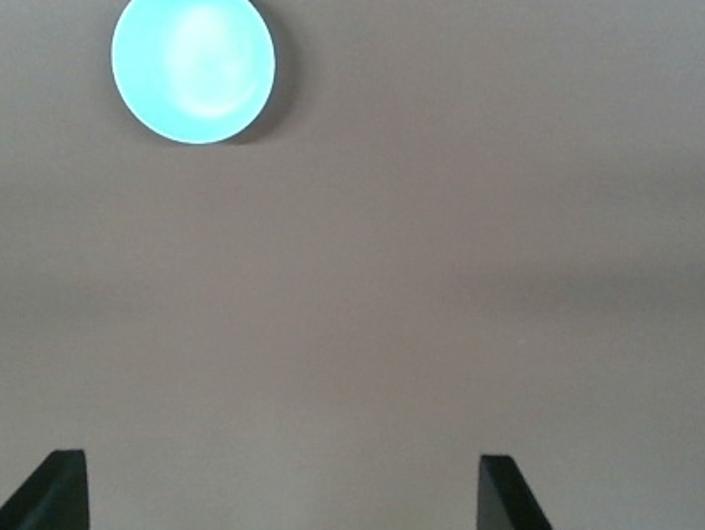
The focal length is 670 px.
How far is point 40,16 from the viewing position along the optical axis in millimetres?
508

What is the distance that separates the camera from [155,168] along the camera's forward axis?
0.548 metres

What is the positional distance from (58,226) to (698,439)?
0.599 meters

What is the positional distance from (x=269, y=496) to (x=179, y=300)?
0.215 metres

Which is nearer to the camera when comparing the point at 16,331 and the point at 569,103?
the point at 569,103

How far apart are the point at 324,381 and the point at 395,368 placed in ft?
0.214

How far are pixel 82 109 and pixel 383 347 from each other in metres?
0.324

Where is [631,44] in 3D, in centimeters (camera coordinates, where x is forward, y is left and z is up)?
(50.4, -21.2, 16.8)

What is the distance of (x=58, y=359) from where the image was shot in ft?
2.007

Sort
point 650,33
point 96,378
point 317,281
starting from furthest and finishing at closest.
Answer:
1. point 96,378
2. point 317,281
3. point 650,33

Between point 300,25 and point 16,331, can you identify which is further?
point 16,331

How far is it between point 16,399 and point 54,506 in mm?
563

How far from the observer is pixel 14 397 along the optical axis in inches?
24.67

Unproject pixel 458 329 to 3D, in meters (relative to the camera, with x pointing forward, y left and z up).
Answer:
(0.589, -0.091, -0.056)

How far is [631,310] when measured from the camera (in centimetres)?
57.9

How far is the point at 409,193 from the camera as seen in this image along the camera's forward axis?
549mm

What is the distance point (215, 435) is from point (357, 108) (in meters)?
0.331

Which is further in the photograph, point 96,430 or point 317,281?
point 96,430

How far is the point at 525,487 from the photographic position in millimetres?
135

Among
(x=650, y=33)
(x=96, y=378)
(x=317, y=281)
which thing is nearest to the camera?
(x=650, y=33)

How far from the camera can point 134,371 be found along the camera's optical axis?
613 millimetres

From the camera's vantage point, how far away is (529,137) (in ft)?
1.741

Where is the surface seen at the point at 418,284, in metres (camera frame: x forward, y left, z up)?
(0.576, -0.056, -0.016)
